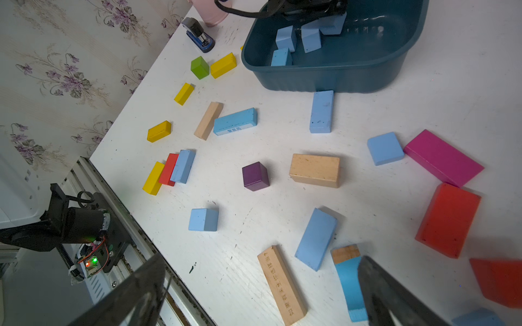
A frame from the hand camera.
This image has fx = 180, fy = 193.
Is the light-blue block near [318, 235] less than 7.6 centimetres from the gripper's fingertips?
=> No
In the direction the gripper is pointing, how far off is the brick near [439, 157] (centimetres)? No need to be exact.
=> 11 centimetres
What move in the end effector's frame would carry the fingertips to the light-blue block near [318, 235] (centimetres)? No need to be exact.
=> 7 centimetres to the right, 8 centimetres down, 9 centimetres forward
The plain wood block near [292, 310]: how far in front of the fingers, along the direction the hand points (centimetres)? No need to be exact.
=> 5 centimetres
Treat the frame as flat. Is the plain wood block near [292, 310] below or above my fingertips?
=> Below
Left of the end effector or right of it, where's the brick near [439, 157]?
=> Right
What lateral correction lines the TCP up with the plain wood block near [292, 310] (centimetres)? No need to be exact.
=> 3 centimetres to the right
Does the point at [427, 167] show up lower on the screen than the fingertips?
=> No
